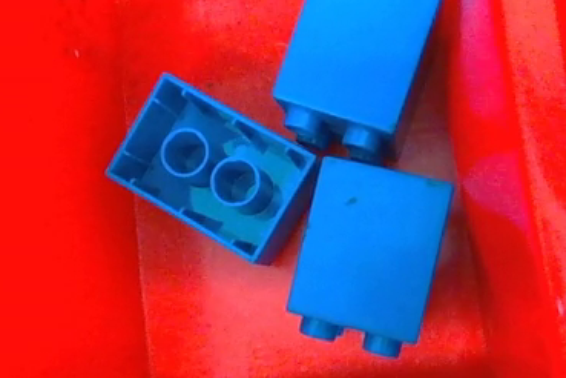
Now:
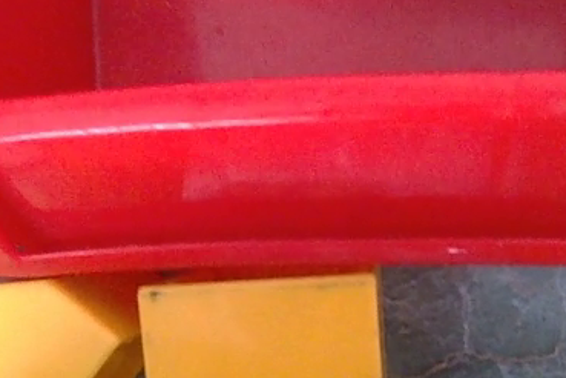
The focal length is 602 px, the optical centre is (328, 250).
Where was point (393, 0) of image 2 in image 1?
out of view
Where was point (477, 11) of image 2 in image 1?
out of view
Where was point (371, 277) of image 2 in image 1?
out of view
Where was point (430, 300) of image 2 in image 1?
out of view
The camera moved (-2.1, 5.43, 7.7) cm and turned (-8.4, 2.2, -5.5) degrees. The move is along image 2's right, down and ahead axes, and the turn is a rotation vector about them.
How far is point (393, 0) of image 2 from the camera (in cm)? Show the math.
In image 1: out of view, so can't triangulate
Depth by eye ≈ 10.1 cm
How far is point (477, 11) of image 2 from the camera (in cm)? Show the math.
In image 1: out of view, so can't triangulate
Depth by eye ≈ 9.9 cm
